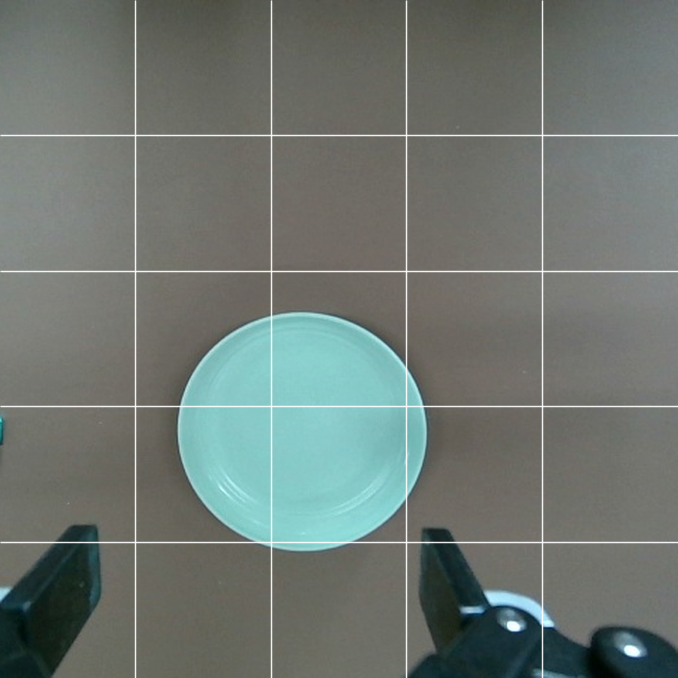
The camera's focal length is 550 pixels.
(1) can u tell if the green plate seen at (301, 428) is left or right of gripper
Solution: right
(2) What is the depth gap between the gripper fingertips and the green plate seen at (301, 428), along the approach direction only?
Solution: 0.289 metres
